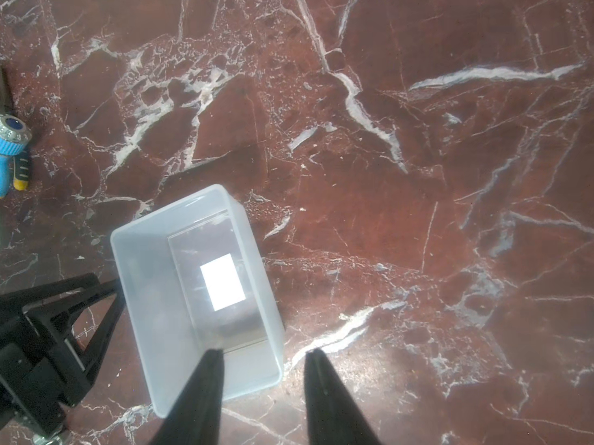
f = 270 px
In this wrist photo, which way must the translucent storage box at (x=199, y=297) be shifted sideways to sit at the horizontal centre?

right

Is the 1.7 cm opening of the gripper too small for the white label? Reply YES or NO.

YES

